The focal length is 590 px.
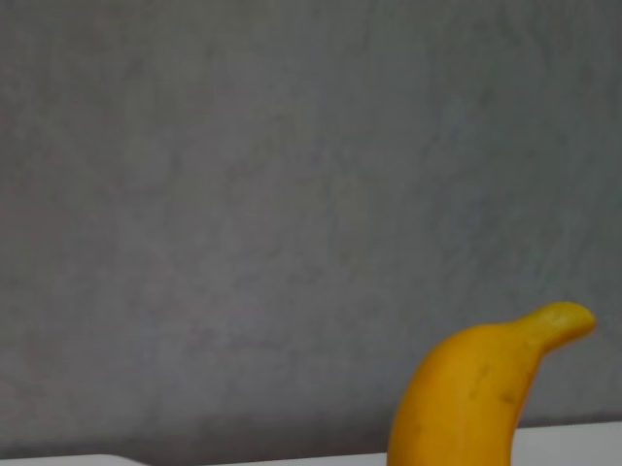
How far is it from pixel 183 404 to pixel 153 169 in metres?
0.22

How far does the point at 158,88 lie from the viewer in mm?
453

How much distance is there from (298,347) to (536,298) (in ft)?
0.85

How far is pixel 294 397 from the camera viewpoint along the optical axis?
1.903ft

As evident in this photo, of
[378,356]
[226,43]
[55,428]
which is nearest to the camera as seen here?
[226,43]

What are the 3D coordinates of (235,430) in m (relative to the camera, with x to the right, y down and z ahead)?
(-0.066, 0.188, 0.572)

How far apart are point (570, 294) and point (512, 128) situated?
205 mm

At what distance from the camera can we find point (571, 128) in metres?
0.57

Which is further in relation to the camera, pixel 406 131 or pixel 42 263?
pixel 406 131

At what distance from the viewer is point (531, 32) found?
1.722 ft

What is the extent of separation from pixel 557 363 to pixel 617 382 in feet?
0.32

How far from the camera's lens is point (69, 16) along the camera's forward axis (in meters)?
0.42

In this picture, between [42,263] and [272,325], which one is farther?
[272,325]

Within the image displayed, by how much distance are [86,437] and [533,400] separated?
18.72 inches

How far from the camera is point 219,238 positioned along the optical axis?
505 millimetres

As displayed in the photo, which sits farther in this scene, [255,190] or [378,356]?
[378,356]

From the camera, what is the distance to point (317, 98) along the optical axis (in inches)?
19.29

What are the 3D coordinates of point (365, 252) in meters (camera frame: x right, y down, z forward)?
(0.057, 0.016, 0.550)

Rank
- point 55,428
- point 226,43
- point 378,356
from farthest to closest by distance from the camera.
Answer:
point 378,356, point 55,428, point 226,43

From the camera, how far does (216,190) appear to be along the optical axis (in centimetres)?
49.1

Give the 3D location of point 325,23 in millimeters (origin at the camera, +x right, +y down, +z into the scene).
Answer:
(16, -169, 473)

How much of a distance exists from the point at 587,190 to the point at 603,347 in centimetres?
19.5

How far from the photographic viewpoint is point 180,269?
1.653 ft
